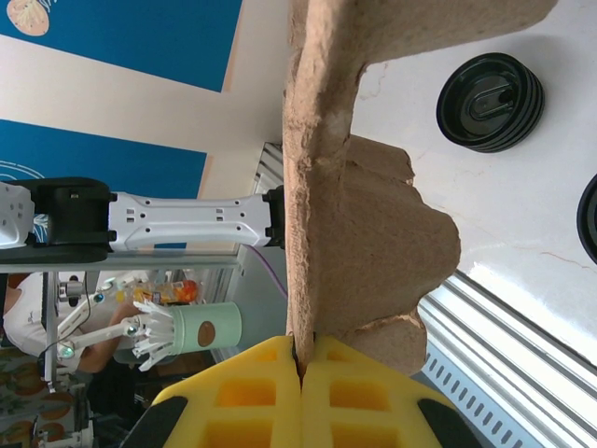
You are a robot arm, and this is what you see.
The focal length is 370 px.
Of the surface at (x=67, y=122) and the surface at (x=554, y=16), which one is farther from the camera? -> the surface at (x=67, y=122)
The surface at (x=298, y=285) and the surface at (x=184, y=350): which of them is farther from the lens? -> the surface at (x=184, y=350)
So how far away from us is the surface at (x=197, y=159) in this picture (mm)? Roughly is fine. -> about 753 mm
